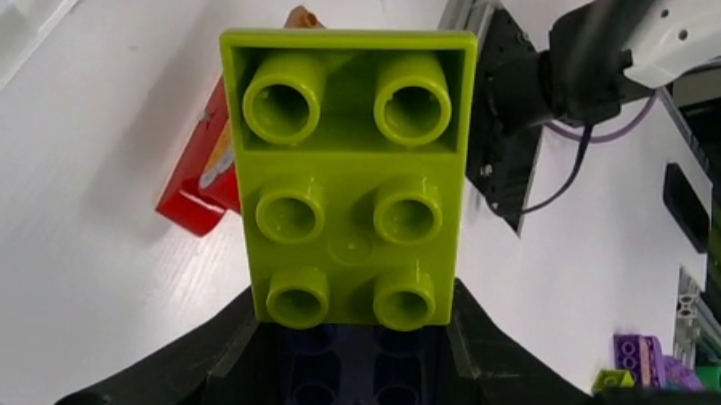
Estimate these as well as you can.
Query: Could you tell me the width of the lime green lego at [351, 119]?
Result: 0.033m
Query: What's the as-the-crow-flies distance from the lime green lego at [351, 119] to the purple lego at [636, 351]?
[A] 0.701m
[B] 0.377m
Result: A
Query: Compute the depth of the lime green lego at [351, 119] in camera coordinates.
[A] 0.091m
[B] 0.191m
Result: A
